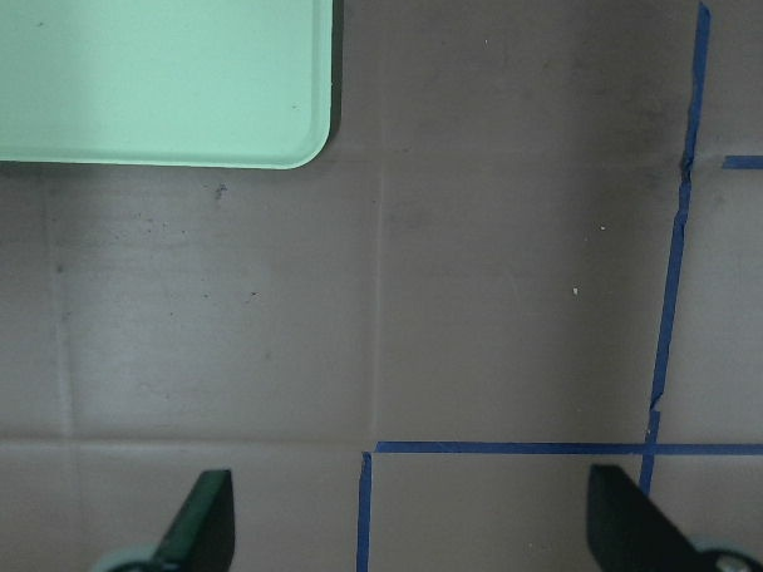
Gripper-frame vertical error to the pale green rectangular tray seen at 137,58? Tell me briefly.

It's 0.183 metres up in the gripper's frame.

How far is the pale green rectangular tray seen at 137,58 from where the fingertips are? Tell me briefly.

About 0.371 metres.

